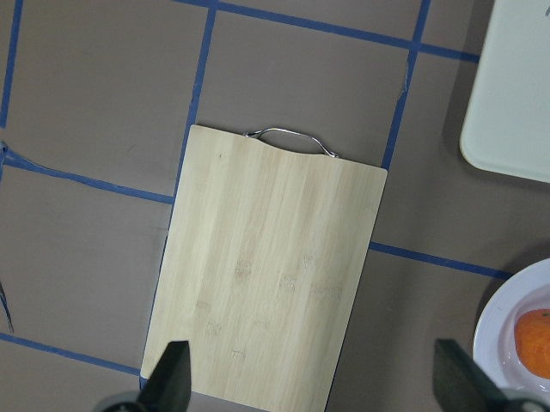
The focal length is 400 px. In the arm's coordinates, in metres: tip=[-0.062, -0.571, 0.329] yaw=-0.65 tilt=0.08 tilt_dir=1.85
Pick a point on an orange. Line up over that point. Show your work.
Orange: at (531, 330)
Going straight down, the gripper lands at: (306, 236)
Gap right in the image ≈ 0.250 m
Gap up in the image ≈ -0.105 m
Image right, in the arm's axes = (cos(yaw), sin(yaw)) = (cos(-0.65), sin(-0.65)) = (0.796, -0.605)
Image up, in the arm's axes = (-sin(yaw), cos(yaw)) = (0.605, 0.796)
Move = gap right · image right + gap up · image up = 0.250 · (0.796, -0.605) + (-0.105) · (0.605, 0.796) = (0.135, -0.235) m
Goal = tip + move = (-0.062, -0.571) + (0.135, -0.235) = (0.073, -0.806) m
Distance to move = √(0.135² + (-0.235)²) = 0.271 m
Lined up to begin with (within 0.02 m)? 0.271 ≥ 0.02, so no
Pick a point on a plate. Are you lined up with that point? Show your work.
Plate: at (524, 293)
Going straight down, the gripper lands at: (306, 236)
Gap right in the image ≈ 0.248 m
Gap up in the image ≈ -0.067 m
Image right, in the arm's axes = (cos(yaw), sin(yaw)) = (cos(-0.65), sin(-0.65)) = (0.796, -0.605)
Image up, in the arm's axes = (-sin(yaw), cos(yaw)) = (0.605, 0.796)
Move = gap right · image right + gap up · image up = 0.248 · (0.796, -0.605) + (-0.067) · (0.605, 0.796) = (0.157, -0.203) m
Goal = tip + move = (-0.062, -0.571) + (0.157, -0.203) = (0.095, -0.774) m
Distance to move = √(0.157² + (-0.203)²) = 0.257 m
Lined up (within 0.02 m)? 0.257 ≥ 0.02, so no
